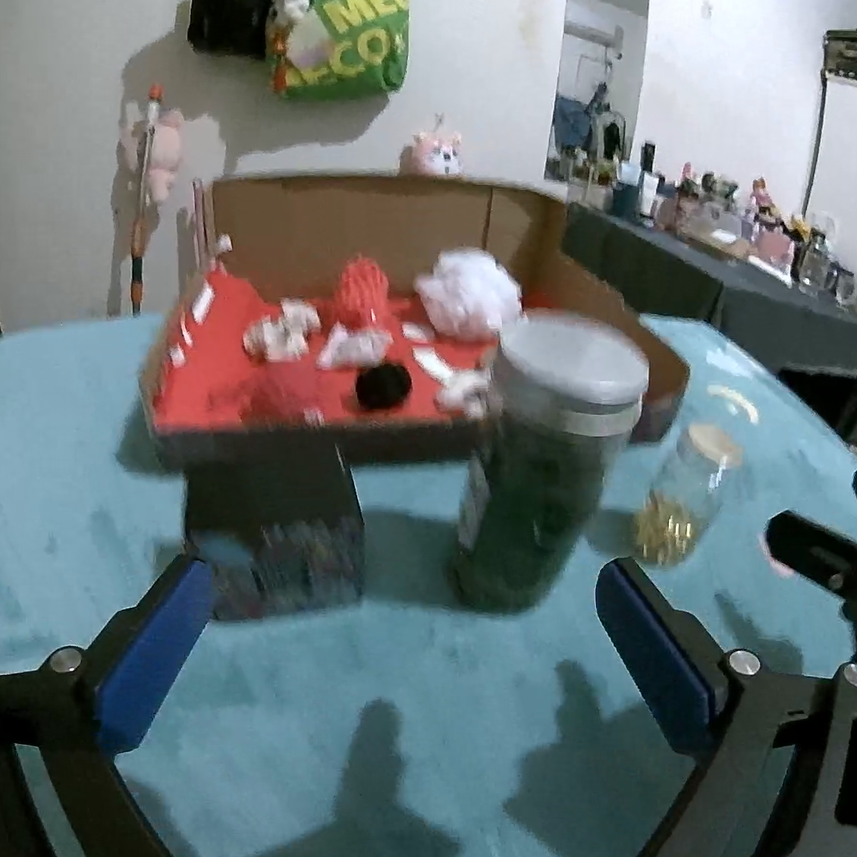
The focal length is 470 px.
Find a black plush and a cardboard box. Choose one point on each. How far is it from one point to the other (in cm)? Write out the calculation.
Black plush: at (382, 386), depth ≈ 30.4 cm
Cardboard box: at (293, 232), depth ≈ 42.7 cm
Difference across the image ≈ 19.0 cm
Depth difference = 42.7 - 30.4 = 12.3 cm
Total distance = √(difference across the image² + depth difference²) = √(19.0² + 12.3²) = 22.6 cm
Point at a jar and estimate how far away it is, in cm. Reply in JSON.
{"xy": [567, 383], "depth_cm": 13.5}
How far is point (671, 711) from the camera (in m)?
0.064
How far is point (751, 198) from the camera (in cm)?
119.8
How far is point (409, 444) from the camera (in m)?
0.273
